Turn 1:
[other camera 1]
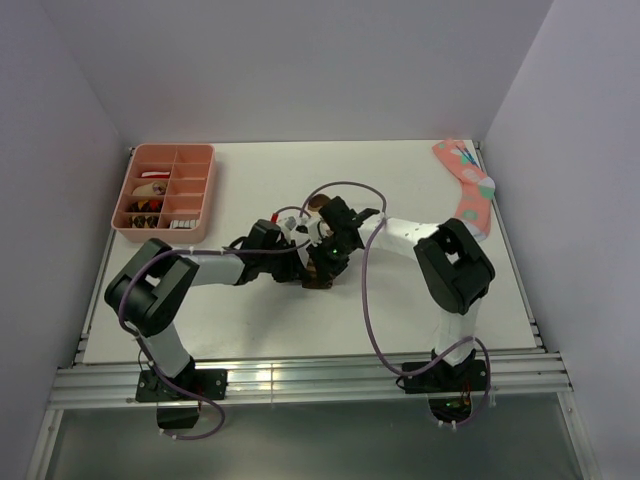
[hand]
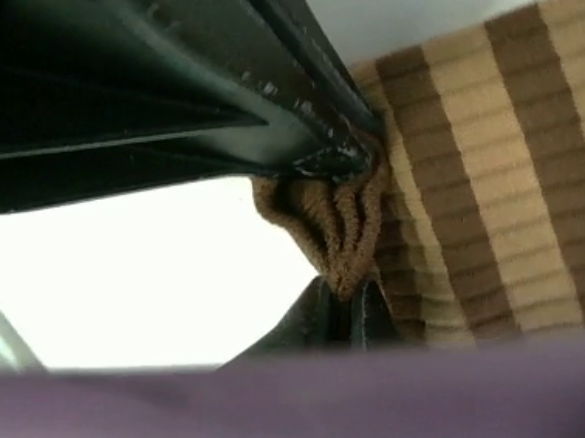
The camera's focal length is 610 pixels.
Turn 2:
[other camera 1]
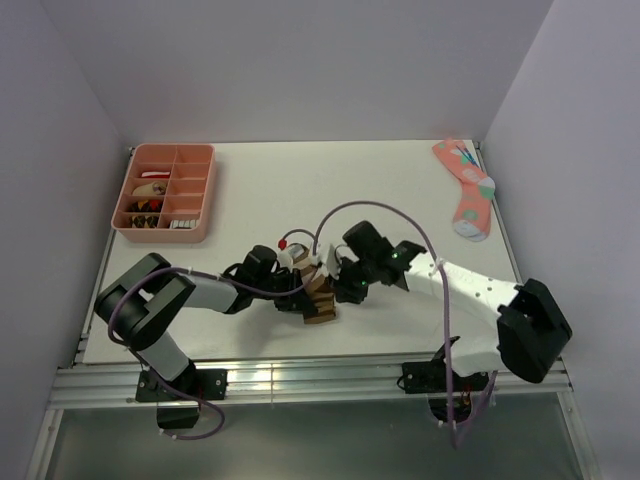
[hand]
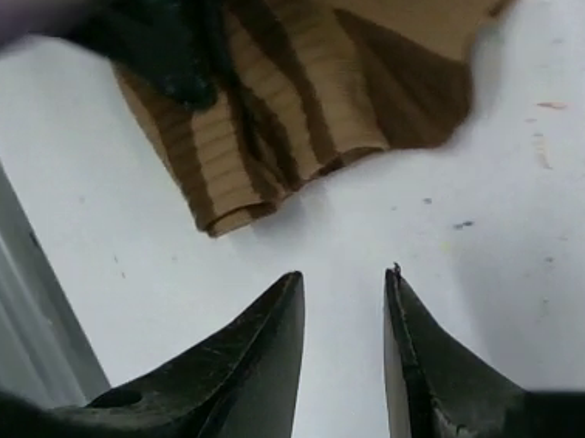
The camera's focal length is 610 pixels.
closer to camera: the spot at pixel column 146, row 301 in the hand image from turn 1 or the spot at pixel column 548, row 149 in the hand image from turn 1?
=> The closer one is the spot at pixel column 548, row 149 in the hand image from turn 1.
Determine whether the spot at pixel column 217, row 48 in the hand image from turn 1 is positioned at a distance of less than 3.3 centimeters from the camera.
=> no
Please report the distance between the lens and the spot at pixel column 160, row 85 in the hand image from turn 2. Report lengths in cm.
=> About 21.1 centimeters from the camera.
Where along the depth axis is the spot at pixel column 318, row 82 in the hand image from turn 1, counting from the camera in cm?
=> Close to 11.1 centimeters.
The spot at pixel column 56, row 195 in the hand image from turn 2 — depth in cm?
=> About 27.7 centimeters from the camera.
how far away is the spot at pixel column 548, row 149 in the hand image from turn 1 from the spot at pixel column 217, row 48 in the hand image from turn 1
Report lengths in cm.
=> Around 7.7 centimeters.
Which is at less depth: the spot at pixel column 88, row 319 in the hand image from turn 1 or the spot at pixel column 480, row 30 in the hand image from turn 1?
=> It's the spot at pixel column 480, row 30 in the hand image from turn 1.
